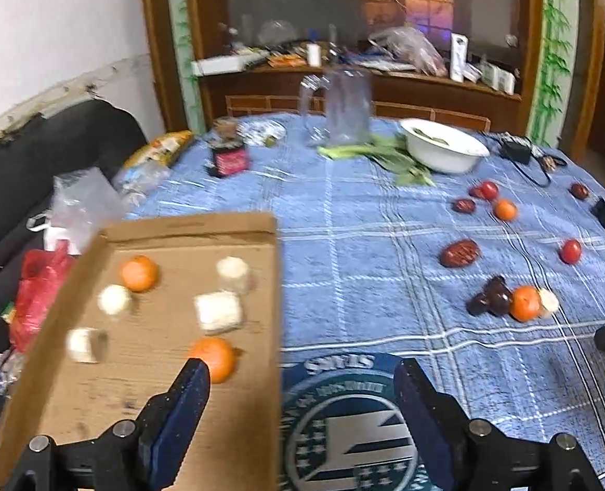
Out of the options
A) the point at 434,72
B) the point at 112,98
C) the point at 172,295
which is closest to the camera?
the point at 172,295

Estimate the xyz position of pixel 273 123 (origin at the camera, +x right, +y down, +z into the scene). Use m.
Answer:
(-0.062, -0.267, 0.660)

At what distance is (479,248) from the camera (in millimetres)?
325

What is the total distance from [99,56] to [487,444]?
5.619ft

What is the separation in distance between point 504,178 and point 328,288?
1.337 feet

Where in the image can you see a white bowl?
(445, 145)

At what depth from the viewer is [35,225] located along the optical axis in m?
0.719

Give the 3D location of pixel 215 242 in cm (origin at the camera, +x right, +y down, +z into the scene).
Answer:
(-9.3, -0.4, 33.6)

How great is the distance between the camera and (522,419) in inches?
6.72

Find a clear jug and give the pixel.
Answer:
(346,105)

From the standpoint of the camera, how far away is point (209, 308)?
0.758ft

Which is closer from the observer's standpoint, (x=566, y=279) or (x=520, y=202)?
(x=566, y=279)

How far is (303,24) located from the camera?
106.1 centimetres

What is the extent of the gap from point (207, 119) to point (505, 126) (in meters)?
1.179

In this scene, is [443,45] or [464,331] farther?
[443,45]

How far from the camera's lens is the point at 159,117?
4.982ft

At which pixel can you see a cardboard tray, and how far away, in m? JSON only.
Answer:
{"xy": [221, 469], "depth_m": 0.161}

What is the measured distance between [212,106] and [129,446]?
138.3 centimetres

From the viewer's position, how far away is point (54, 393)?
187mm

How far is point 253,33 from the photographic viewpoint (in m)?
1.164
